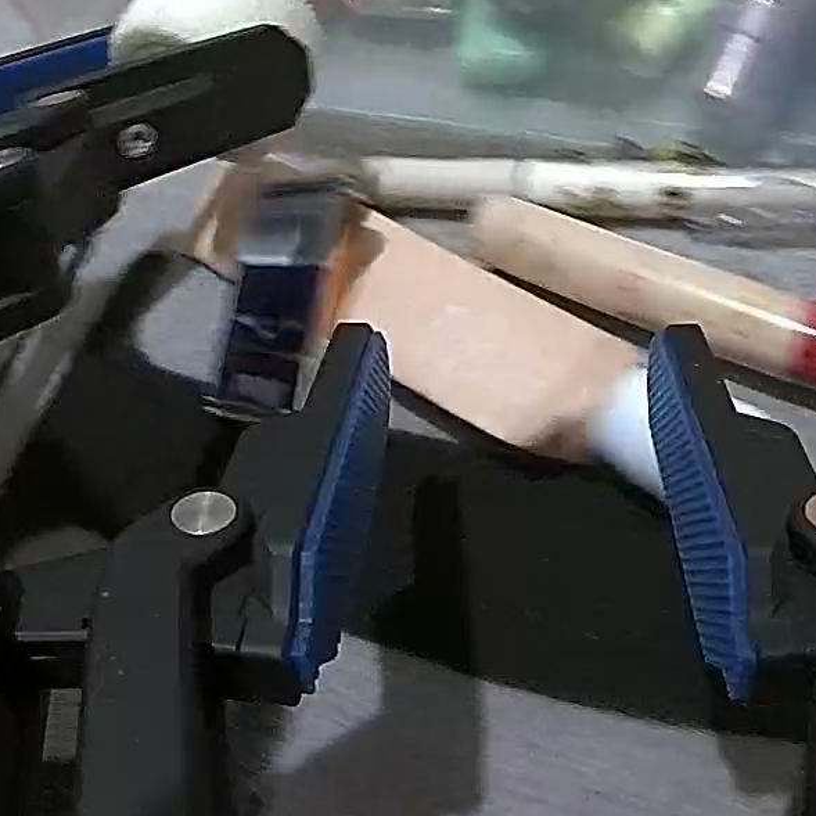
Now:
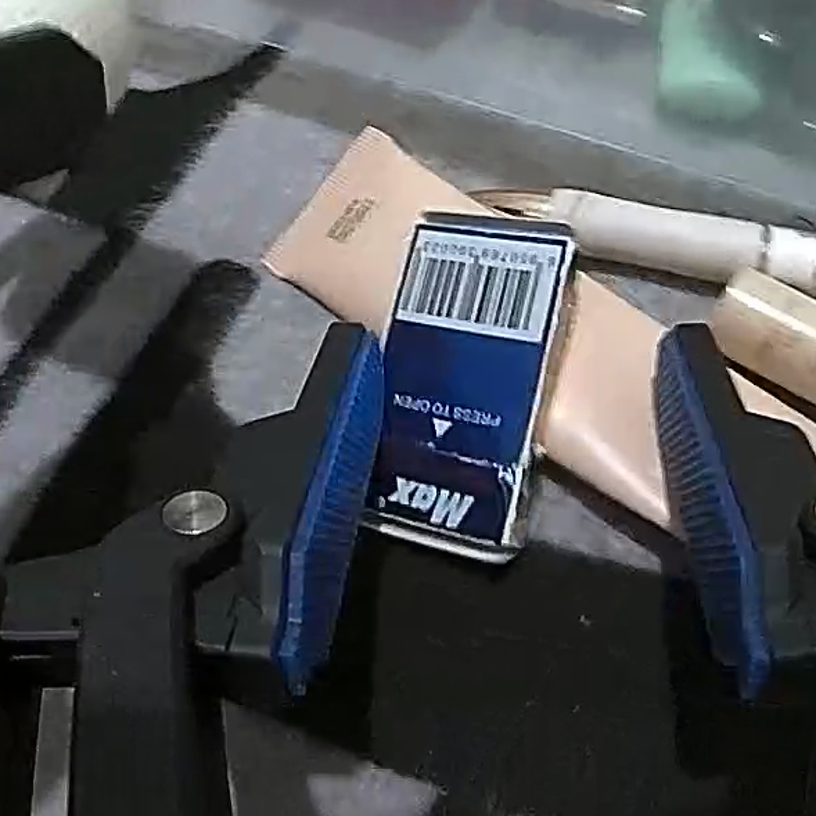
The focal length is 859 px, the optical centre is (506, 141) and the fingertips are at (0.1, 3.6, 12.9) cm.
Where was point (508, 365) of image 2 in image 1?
[299, 284]
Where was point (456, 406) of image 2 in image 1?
[280, 322]
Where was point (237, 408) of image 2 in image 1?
[162, 358]
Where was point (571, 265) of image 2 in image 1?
[357, 210]
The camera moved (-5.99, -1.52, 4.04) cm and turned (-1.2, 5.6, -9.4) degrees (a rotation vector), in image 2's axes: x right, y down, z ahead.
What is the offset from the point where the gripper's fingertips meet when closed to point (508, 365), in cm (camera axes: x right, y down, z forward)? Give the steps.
In image 1: (299, 284)
Lens distortion: small
Without the rotation = (299, 284) rotated by (1.2, -5.6, 9.4) degrees = (189, 226)
Parallax in x = 189 - 508 = -319 px
Pixels from centre = 189 - 506 = -317 px
Depth = (focal length * move right - pixels from centre * move ahead) / parallax = (859 * (-5.99) - (-317) * 4.04) / (-319) = (-5145.41 - (-1280.68)) / (-319) = -3864.73 / (-319) = 12.1 cm
Right of the camera = (x - centre x) * depth / focal length = (508 - 506) * 12.1 / 859 = 0.0 cm
Down from the camera = (y - centre y) * depth / focal length = (365 - 141) * 12.1 / 859 = 3.2 cm
Offset = (right, down, depth) - fingertips = (0.0, 3.2, 12.1) - (0.1, 3.6, 12.9) = (-0.1, -0.4, -0.8) cm
Between the fingers? yes
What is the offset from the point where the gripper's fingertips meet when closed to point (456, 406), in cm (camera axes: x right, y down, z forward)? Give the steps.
In image 1: (280, 322)
Lens distortion: small
Without the rotation = (280, 322) rotated by (1.2, -5.6, 9.4) degrees = (163, 262)
Parallax in x = 163 - 456 = -293 px
Pixels from centre = 163 - 506 = -343 px
Depth = (focal length * move right - pixels from centre * move ahead) / parallax = (859 * (-5.99) - (-343) * 4.04) / (-293) = (-5145.41 - (-1385.72)) / (-293) = -3759.69 / (-293) = 12.8 cm
Right of the camera ~ -0.8 cm
Down from the camera ~ 4.1 cm
Offset = (right, down, depth) - fingertips = (-0.8, 4.1, 12.8) - (0.1, 3.6, 12.9) = (-0.9, 0.5, -0.1) cm
Between the fingers? yes
